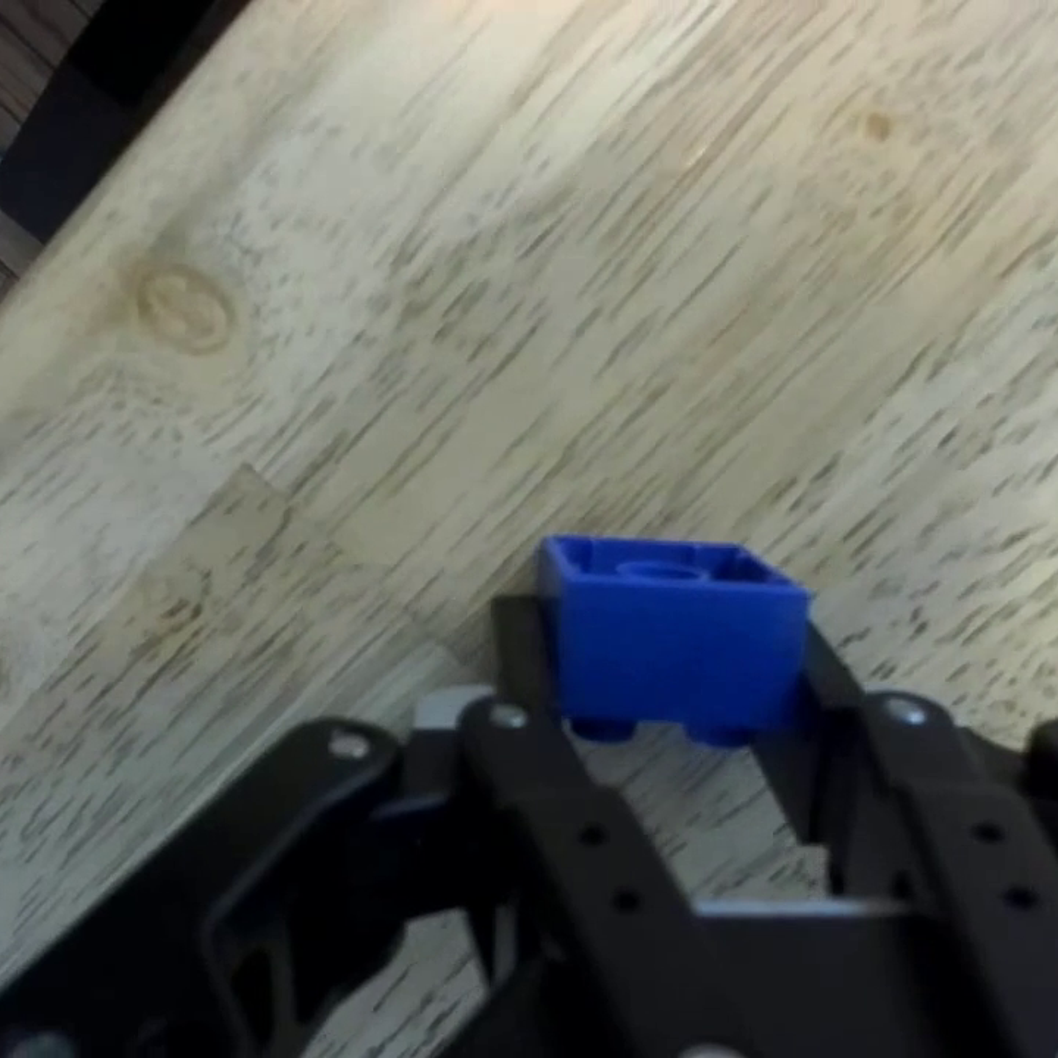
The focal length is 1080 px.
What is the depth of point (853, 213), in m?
0.158
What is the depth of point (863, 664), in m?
0.172
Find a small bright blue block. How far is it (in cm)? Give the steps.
Position in the image: (679, 647)
Opposite edges: (548, 635), (805, 650)
Apparent size = √((805 - 548)² + (650 - 635)²) = 257 px
Real size ≈ 3.3 cm
Distance from the camera = focal length × real size / apparent size = 1080 × 3.3 / 257 = 13.9 cm
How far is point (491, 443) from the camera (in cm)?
16.6
